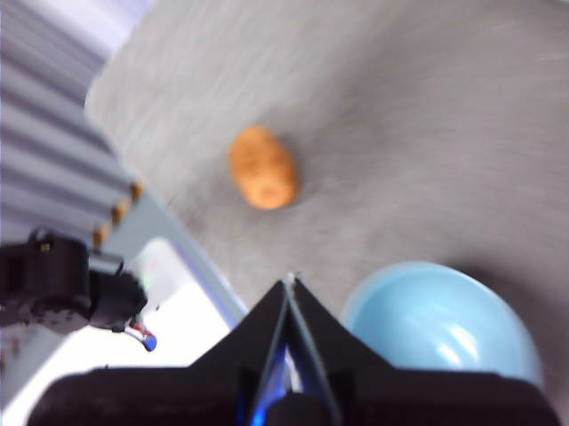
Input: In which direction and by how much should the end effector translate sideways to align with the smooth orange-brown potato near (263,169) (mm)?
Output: 26 millimetres left
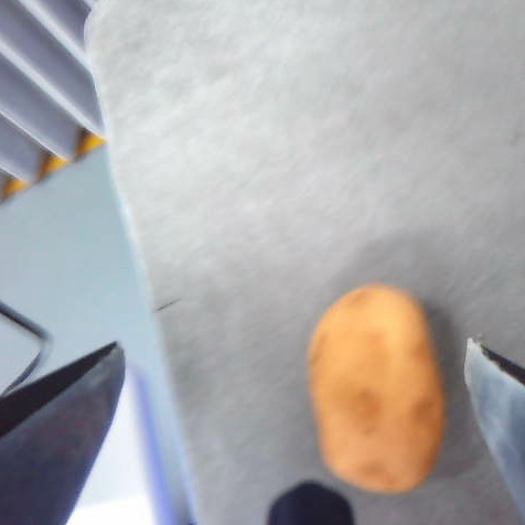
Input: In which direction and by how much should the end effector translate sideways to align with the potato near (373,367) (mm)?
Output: 31 millimetres right
